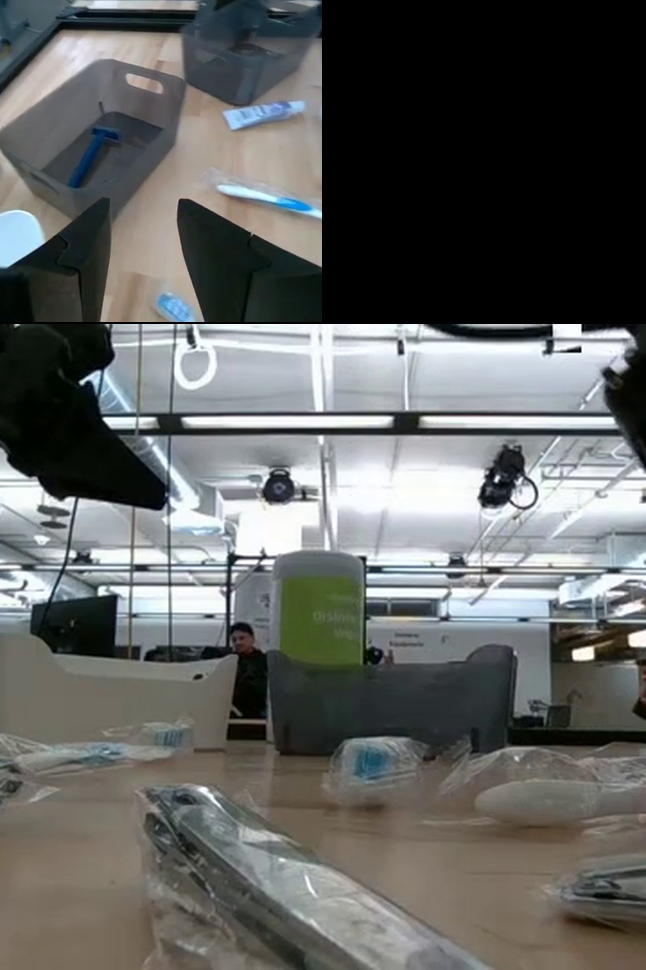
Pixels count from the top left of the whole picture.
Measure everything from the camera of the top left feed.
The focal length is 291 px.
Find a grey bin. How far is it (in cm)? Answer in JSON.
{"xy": [100, 99], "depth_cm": 42.2}
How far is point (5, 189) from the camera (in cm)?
35.9
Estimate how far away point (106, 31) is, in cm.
64.4
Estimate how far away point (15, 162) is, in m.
0.29
